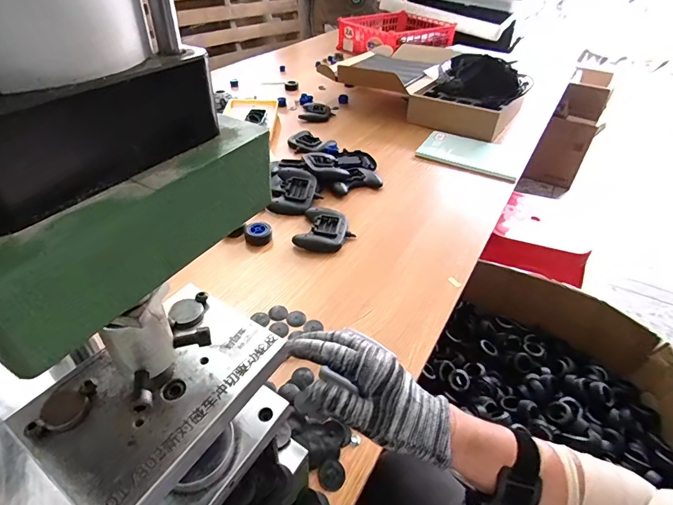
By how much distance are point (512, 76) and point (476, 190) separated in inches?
25.80

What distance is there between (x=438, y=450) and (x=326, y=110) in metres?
1.193

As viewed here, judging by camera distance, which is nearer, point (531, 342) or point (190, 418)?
point (190, 418)

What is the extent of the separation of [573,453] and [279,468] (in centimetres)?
26.9

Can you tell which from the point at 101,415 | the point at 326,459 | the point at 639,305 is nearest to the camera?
the point at 101,415

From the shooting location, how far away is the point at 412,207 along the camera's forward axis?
982 mm

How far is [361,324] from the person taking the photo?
0.638m

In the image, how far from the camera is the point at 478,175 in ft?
3.500

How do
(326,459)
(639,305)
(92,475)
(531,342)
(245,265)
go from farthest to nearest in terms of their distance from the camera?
1. (639,305)
2. (531,342)
3. (245,265)
4. (326,459)
5. (92,475)

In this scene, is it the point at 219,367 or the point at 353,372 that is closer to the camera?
the point at 219,367

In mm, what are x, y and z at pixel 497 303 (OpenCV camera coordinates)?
(474, 146, 1192)

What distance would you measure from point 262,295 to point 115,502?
0.478m

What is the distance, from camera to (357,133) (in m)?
1.353

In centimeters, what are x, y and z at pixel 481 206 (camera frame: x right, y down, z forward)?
(36.2, -11.7, 99.7)

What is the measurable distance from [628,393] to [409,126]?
98.6 cm

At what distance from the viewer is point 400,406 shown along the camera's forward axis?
13.13 inches

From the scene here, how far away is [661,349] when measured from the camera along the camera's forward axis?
915 mm

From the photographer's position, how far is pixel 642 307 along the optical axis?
1829mm

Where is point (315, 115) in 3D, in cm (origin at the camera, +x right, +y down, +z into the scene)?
(-7.1, -46.1, 131.0)

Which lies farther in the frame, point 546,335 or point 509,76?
point 509,76

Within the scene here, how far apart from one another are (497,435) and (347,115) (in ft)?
3.992

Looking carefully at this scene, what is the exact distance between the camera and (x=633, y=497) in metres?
0.360

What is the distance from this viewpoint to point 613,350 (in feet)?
3.427
